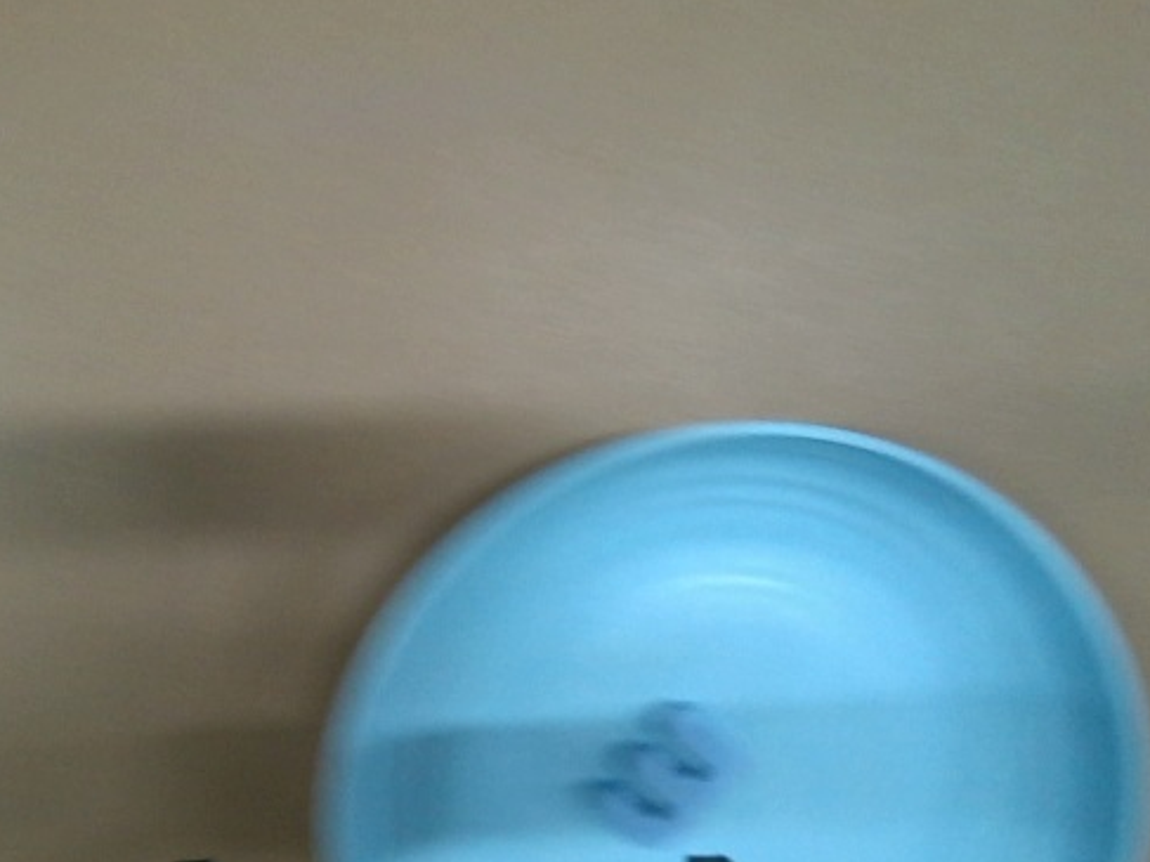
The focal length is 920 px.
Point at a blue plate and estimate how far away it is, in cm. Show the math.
Pixel: (910, 683)
Edge pixels: (322, 843), (1131, 663)
Size in pixels = sqrt((1131 - 322)^2 + (843 - 663)^2) = 829 px
True size ≈ 19.7 cm
Depth = focal length * true size / size in pixels = 920 * 19.7 / 829 = 21.9 cm
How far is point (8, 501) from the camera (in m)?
0.226
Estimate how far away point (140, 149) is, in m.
0.213
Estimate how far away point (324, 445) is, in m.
0.226
